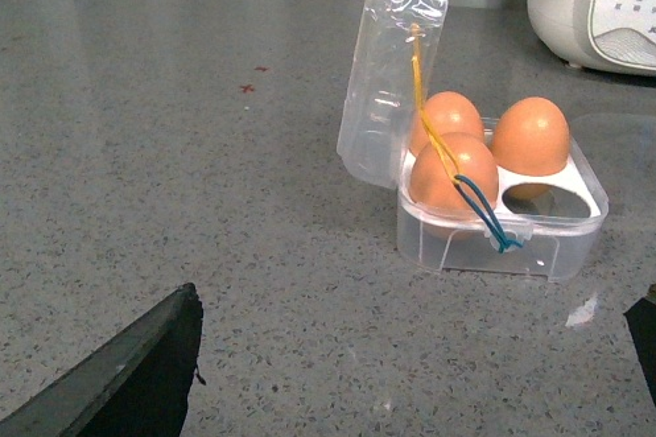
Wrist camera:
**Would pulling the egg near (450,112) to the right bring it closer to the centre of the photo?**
no

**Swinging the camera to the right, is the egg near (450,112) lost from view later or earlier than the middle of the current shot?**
later

